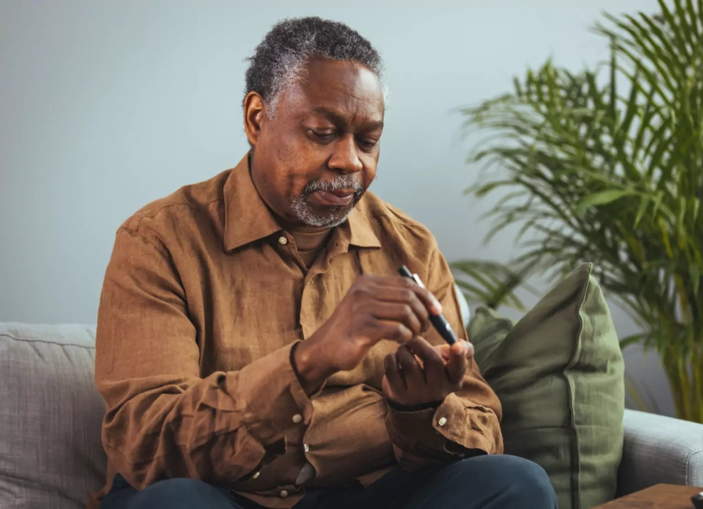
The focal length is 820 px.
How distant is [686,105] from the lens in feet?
6.56

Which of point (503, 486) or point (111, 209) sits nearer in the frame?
point (503, 486)

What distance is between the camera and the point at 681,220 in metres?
1.94

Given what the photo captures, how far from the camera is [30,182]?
5.93 feet

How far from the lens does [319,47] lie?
131 centimetres

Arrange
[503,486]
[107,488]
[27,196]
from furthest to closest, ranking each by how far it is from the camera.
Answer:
[27,196], [107,488], [503,486]

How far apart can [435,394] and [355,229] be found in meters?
0.40

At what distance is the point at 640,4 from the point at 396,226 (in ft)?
5.54

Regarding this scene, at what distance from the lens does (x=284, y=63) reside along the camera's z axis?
1323mm

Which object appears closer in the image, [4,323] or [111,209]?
[4,323]

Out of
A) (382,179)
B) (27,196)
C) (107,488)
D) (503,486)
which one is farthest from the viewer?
(382,179)

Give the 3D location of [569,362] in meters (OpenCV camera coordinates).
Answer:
(0.39, 0.19, 1.46)

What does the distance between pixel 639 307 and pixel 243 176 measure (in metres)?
1.34

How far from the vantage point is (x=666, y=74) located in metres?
2.08

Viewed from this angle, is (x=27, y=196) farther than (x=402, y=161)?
No

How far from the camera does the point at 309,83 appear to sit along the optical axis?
4.21ft

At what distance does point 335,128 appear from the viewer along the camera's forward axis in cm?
128

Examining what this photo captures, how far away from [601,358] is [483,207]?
1105mm

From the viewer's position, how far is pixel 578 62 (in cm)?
261

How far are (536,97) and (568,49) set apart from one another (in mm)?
377

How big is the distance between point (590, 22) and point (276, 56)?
161 cm

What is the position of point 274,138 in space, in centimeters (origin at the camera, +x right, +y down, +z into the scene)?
(-12, -19, 132)

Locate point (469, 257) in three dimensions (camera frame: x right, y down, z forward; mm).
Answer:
(368, 8, 2533)
